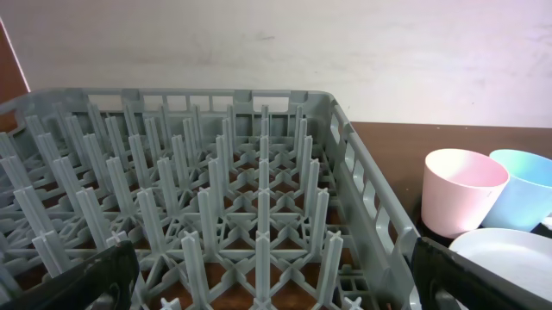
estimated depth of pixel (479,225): 34.4 centimetres
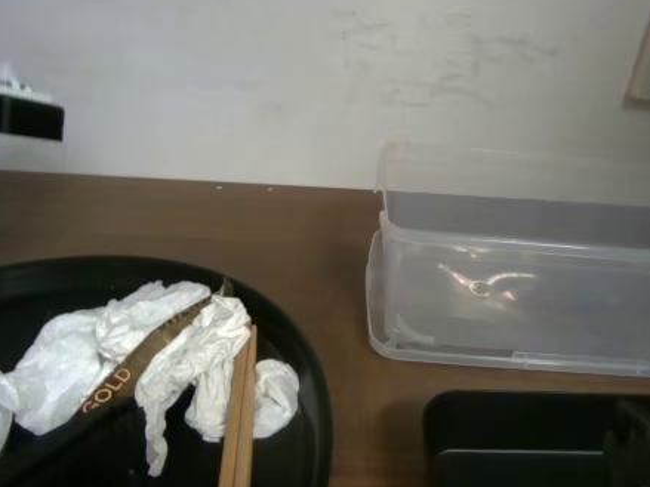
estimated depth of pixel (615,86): 56.2 centimetres
